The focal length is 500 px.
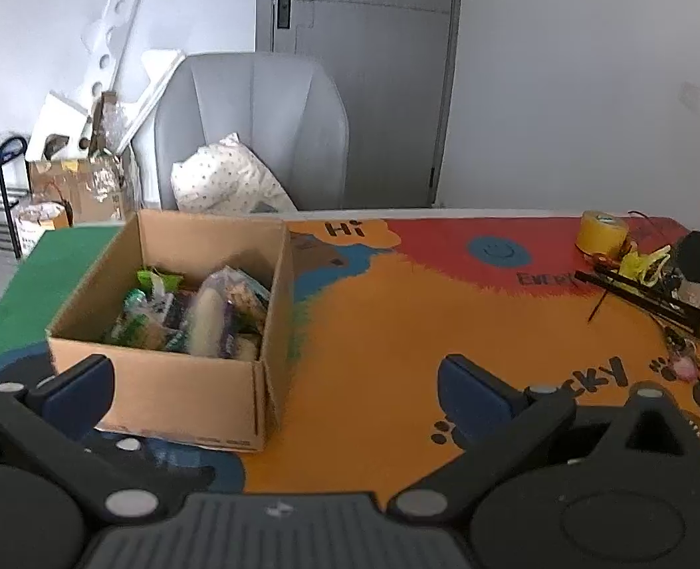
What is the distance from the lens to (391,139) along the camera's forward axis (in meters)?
2.219

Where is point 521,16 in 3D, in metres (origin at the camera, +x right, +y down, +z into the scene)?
(0.633, -0.904, 1.473)

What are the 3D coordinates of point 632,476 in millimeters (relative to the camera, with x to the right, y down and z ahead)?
(45, 31, 65)

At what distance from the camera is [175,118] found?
1076mm

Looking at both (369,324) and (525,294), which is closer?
(369,324)

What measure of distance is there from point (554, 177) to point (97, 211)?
1.693m

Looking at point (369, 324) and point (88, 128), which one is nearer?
point (369, 324)

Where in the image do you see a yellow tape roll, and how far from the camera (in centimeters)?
[603, 232], 68.1 centimeters

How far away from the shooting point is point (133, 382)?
31.0cm

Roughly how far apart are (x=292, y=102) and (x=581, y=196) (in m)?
0.857

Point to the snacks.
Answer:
[197,315]

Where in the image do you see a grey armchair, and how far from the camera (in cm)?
[256,122], 118.9 cm

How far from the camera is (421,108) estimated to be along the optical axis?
2.161m

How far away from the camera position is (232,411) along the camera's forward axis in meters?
0.325

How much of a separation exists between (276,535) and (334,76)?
215.8 centimetres

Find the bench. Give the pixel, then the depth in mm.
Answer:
(389, 328), 518 mm

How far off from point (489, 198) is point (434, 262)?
53.25 inches

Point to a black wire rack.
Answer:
(649, 295)

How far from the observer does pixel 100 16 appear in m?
1.626

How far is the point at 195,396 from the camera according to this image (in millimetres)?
316

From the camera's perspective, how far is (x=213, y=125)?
1.148m

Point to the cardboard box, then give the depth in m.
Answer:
(177, 388), 0.312 m

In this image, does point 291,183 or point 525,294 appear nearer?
point 525,294
